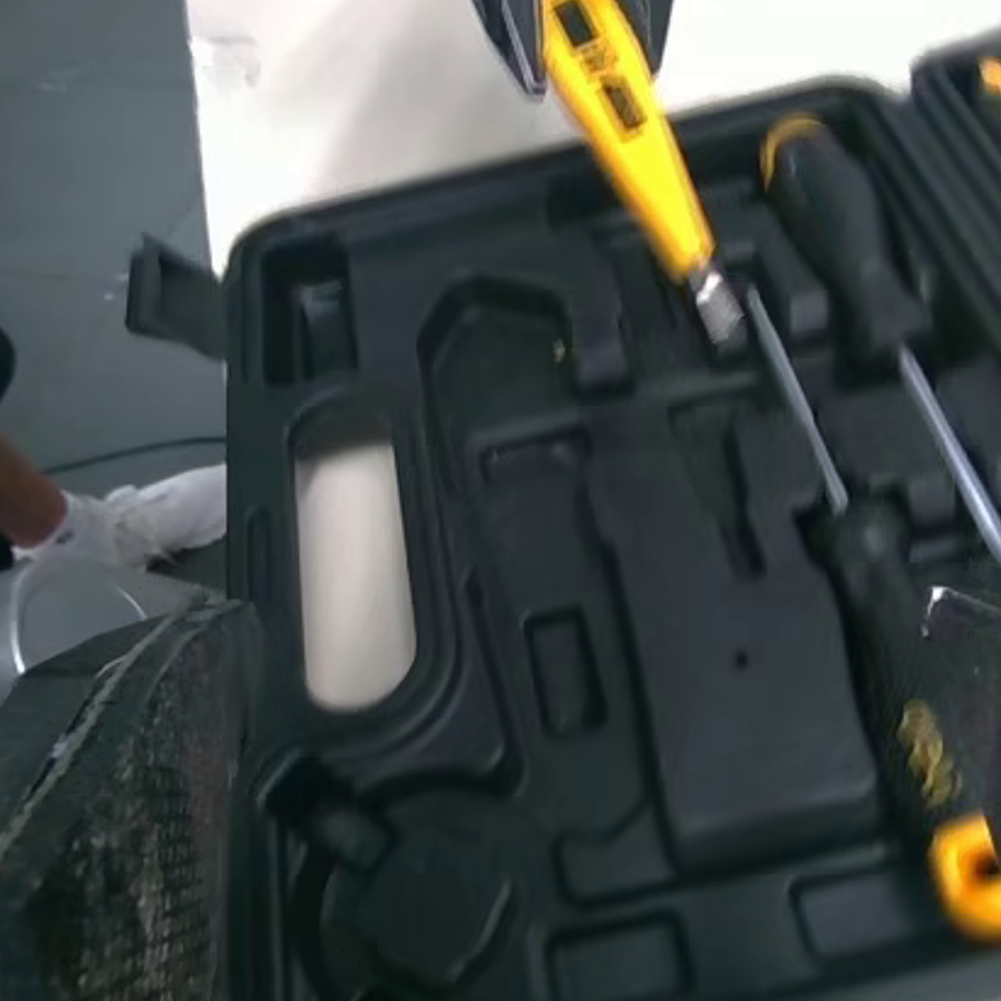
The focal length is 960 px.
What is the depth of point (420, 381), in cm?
23.8
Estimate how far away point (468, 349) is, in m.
0.258
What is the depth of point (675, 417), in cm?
24.0
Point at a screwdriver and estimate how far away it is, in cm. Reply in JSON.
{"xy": [595, 59], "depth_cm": 21.4}
